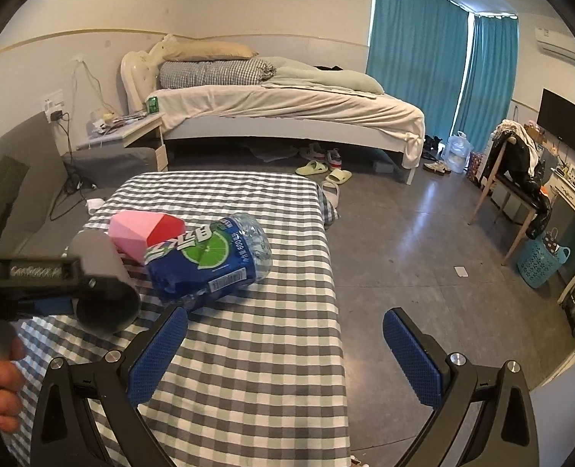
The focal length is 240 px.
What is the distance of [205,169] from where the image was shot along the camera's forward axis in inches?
61.84

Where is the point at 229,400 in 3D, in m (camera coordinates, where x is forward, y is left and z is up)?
(0.148, 0.046, -0.131)

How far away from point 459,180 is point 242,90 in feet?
7.51

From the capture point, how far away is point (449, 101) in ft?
8.09

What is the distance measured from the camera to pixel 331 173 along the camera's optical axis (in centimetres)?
156.3

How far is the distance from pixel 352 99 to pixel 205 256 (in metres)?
1.52

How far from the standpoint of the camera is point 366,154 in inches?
75.03

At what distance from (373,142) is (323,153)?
0.41m

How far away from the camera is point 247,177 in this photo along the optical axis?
0.43m

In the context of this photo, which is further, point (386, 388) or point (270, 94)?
point (270, 94)

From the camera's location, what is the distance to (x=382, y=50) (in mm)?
2154

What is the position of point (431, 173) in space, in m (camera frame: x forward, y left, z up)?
(1.971, -1.436, 0.610)

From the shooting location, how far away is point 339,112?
135.4 centimetres

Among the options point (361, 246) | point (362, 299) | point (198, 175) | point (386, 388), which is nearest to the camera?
point (198, 175)

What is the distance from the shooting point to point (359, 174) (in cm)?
169.1

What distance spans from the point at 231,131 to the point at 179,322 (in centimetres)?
153.9

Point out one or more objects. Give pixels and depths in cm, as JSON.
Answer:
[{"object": "bed", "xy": [286, 105], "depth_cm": 133.7}, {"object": "cup", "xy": [99, 253], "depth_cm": 16.7}, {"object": "floor", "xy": [420, 250], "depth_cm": 108.3}, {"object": "checked cloth", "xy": [248, 364], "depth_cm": 17.4}, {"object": "blue-labelled plastic bottle", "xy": [210, 261], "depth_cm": 18.5}]

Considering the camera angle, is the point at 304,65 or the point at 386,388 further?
the point at 304,65
